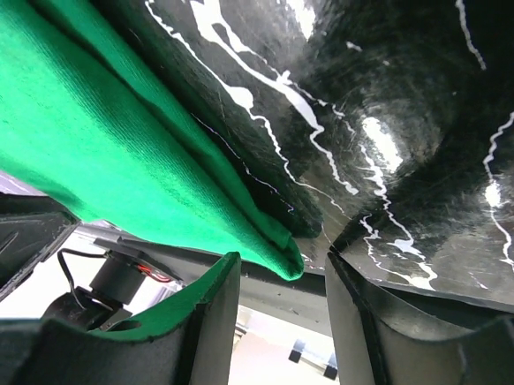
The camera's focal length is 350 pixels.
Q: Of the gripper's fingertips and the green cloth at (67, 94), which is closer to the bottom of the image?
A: the gripper's fingertips
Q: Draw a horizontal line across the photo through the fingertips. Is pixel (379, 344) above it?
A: no
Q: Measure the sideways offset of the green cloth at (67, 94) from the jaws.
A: 2.2 inches to the left
